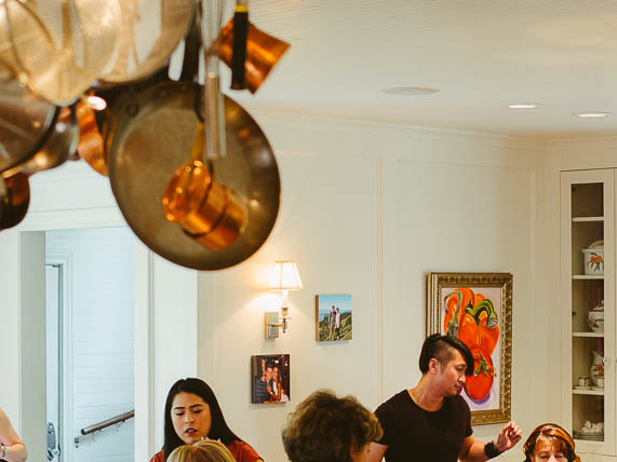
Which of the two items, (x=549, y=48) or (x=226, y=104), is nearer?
(x=226, y=104)

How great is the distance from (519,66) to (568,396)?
3.14 metres

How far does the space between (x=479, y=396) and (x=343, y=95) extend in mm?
2235

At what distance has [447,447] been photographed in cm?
534

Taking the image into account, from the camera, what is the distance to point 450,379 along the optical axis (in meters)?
5.24

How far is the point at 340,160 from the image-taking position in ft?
22.2

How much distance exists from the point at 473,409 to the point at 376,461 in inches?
84.0

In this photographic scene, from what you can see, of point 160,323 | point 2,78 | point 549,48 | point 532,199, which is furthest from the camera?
point 532,199

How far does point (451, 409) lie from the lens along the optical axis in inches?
212

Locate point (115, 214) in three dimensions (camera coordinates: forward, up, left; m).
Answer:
(6.45, 0.08, 0.93)

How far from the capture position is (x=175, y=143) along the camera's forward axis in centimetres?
191

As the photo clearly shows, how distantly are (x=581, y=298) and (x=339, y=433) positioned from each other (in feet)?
15.8

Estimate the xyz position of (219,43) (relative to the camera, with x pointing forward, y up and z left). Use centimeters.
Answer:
(184, 26, 12)

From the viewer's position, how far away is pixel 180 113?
1.91 meters

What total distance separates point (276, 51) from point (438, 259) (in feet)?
17.8

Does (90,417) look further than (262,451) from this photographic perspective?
Yes

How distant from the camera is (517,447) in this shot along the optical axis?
7743 mm

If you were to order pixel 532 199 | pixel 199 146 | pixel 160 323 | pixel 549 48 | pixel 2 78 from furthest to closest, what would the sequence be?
pixel 532 199, pixel 160 323, pixel 549 48, pixel 199 146, pixel 2 78

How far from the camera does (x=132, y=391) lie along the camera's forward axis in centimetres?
855

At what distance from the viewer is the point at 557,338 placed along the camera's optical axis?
25.5ft

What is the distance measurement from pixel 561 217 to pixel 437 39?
136 inches

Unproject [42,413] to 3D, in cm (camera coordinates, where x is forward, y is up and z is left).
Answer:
(716, -99, 143)

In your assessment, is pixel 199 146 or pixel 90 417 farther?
pixel 90 417
